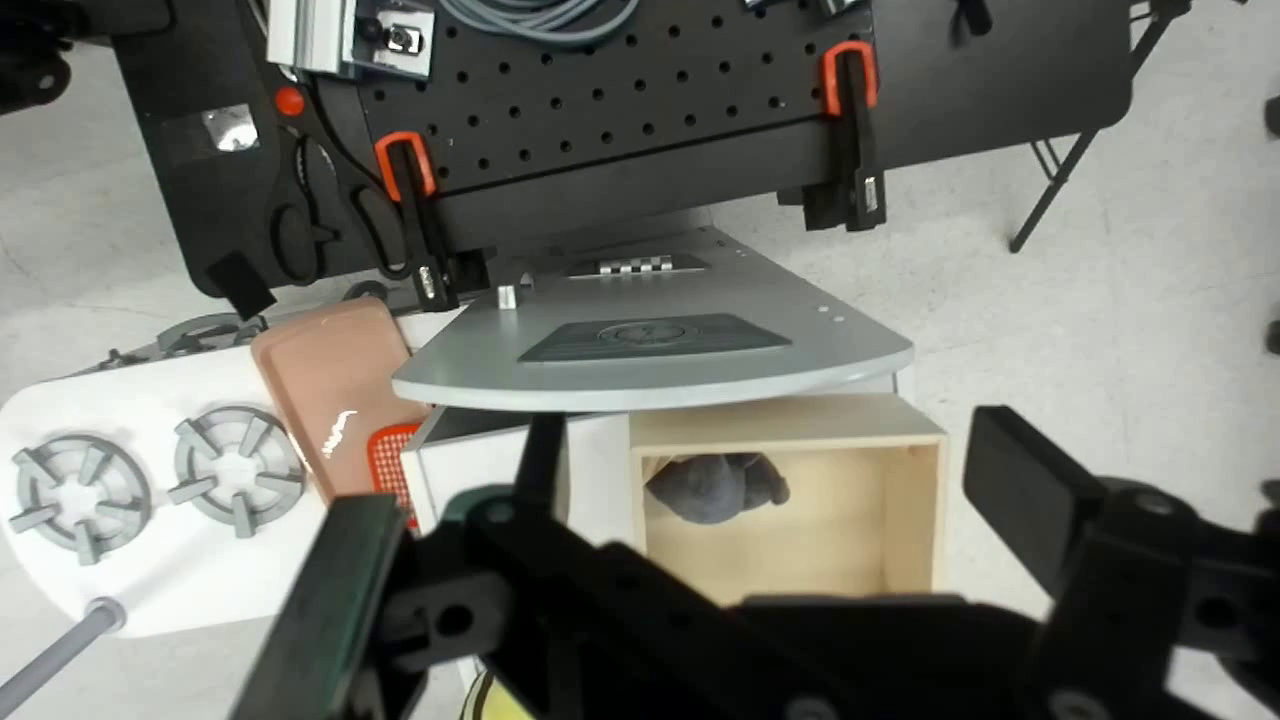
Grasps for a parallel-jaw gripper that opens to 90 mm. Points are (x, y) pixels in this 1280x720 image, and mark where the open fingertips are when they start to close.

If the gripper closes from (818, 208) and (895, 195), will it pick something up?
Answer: Yes

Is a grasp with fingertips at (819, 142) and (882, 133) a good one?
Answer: Yes

